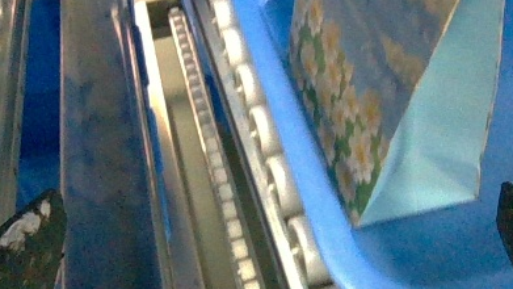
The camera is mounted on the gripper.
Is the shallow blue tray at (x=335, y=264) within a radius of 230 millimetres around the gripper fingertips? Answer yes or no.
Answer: yes
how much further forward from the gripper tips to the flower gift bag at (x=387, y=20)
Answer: roughly 10.1 centimetres
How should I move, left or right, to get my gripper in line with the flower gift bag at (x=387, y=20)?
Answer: right
